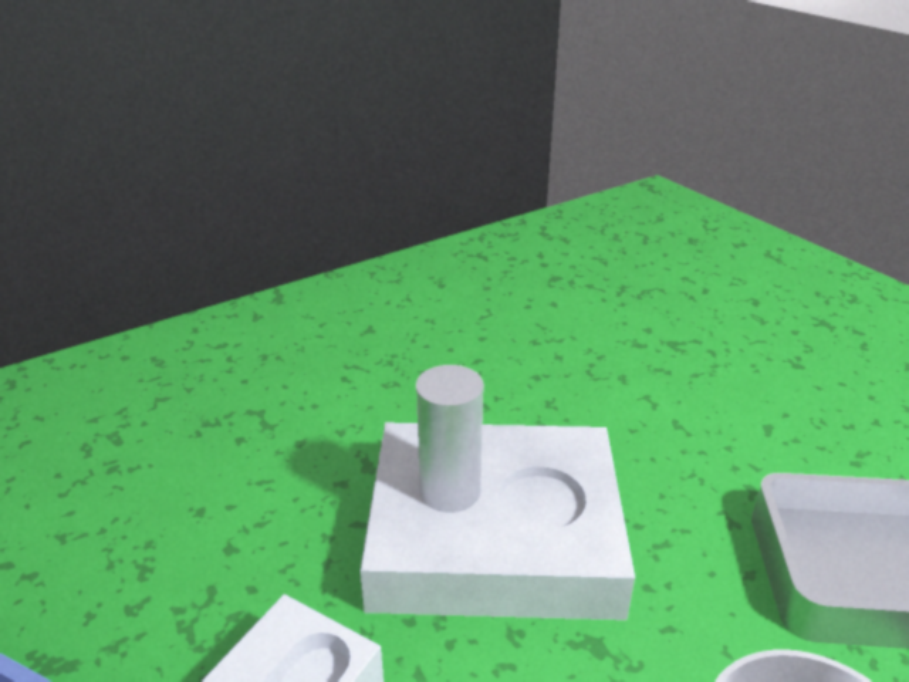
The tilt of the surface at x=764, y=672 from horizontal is 88°.
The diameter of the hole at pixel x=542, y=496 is 4.6 cm.
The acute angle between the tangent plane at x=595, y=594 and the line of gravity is 0°.
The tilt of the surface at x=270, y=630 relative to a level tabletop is 0°.
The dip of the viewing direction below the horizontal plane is 34°.
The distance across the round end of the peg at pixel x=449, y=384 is 3.2 cm.
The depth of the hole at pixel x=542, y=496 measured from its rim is 0.7 cm.
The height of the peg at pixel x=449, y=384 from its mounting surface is 7.0 cm.
